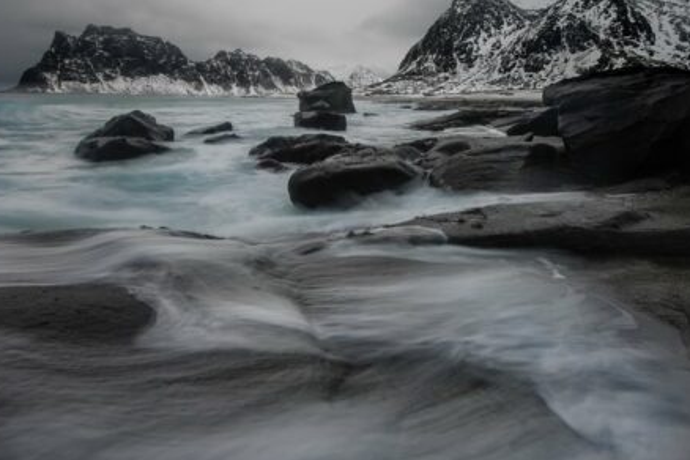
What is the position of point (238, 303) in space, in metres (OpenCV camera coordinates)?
(-0.96, 0.66, 4.65)

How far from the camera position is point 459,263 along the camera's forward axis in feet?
18.5

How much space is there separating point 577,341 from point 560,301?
703mm

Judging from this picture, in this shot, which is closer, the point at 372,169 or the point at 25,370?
the point at 25,370

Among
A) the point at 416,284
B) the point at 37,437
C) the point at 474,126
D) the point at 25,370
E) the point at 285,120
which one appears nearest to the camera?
the point at 37,437

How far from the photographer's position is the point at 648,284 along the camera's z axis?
441 cm

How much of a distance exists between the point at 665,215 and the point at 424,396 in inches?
168

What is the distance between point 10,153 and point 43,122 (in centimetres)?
1658

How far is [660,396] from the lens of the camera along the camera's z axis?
121 inches

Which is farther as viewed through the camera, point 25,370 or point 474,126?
point 474,126

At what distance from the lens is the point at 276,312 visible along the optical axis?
14.8 ft

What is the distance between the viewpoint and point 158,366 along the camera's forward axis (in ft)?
11.6

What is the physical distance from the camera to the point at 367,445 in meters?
2.82

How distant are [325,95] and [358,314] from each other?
3788cm

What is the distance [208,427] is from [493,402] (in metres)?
1.70

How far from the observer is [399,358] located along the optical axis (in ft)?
12.6

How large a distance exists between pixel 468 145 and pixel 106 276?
10.3m

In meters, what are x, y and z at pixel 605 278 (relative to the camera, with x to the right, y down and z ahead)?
(2.42, 0.44, 4.73)

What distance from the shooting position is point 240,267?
555 cm

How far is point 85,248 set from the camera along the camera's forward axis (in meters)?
6.23

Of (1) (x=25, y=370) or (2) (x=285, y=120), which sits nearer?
(1) (x=25, y=370)

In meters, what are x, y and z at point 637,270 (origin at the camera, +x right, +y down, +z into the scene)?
(2.78, 0.38, 4.83)

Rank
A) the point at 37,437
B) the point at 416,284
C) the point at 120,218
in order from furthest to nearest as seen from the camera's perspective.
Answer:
the point at 120,218 > the point at 416,284 > the point at 37,437
